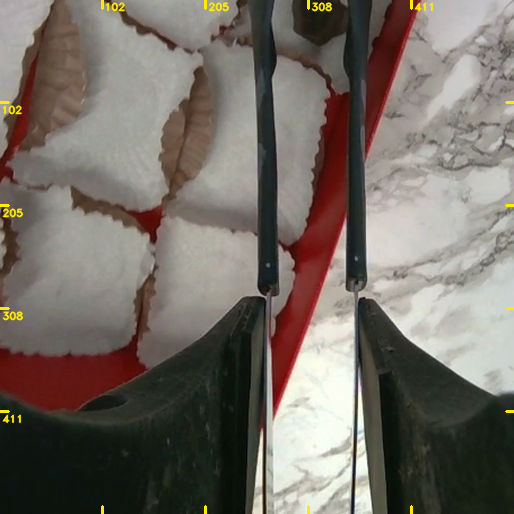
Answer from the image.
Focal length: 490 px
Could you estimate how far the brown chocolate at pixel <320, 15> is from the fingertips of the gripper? About 14.2 centimeters straight-line.
